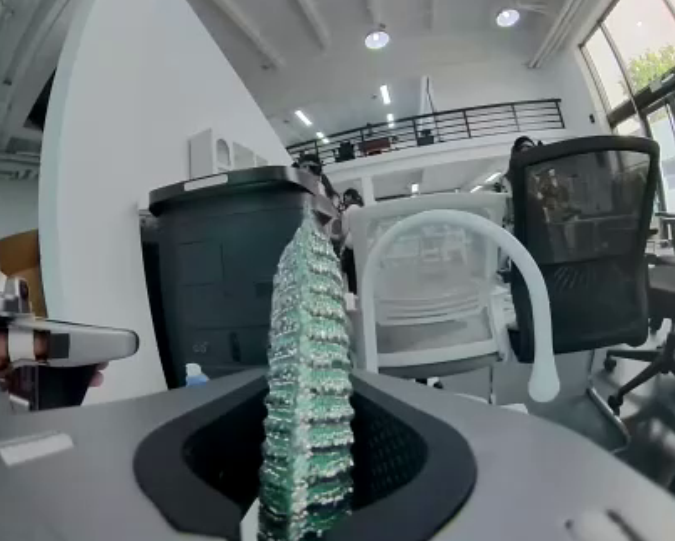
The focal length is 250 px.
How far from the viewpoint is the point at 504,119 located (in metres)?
4.405

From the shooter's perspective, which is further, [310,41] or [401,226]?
[310,41]

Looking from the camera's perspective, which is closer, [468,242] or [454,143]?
[468,242]

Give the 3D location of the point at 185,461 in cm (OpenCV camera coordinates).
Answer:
(-3.6, 4.8, 4.8)

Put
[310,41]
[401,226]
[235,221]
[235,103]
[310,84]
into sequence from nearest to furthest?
[401,226]
[235,221]
[235,103]
[310,41]
[310,84]

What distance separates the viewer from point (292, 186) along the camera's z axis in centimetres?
64.3

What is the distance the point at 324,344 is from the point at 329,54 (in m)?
6.394

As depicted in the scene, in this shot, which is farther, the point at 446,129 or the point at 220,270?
the point at 446,129

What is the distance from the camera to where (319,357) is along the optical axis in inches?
3.10

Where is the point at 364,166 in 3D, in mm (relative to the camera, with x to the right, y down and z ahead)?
(637, -2353, 5431)

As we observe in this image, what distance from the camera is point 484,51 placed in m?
3.898

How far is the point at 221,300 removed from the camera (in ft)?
2.146

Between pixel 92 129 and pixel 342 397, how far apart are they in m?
0.831

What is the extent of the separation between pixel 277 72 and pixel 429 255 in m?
6.280

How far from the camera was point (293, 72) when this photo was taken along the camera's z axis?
15.493 ft

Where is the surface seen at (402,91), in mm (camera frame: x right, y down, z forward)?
(1574, -4046, 4880)

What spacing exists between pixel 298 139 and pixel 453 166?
3695mm

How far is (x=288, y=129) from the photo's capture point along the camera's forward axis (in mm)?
5575

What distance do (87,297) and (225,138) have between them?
1946 millimetres

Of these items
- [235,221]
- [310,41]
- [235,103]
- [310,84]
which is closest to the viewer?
[235,221]

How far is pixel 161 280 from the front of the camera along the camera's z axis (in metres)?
0.669

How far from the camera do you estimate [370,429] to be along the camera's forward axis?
0.264ft

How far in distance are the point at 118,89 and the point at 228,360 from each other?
174.6 cm
